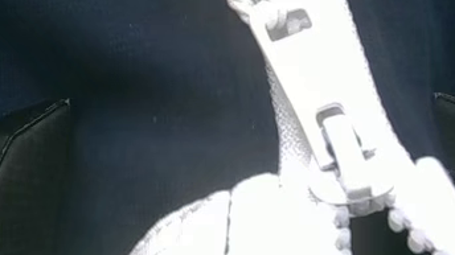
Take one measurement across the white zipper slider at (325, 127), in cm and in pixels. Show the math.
True span ~ 3.6 cm
Endpoints: (273, 5), (358, 202)
Apparent span = sqrt((358 - 273)**2 + (202 - 5)**2) = 215 px
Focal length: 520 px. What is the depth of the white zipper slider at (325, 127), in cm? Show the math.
Depth = focal length * true span / apparent span = 520 * 3.6 / 215 = 8.7 cm
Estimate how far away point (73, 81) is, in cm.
10.2
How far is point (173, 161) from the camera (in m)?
0.096
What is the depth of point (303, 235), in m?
0.076
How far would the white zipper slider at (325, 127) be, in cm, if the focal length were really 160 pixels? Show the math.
Depth = focal length * true span / apparent span = 160 * 3.6 / 215 = 2.7 cm
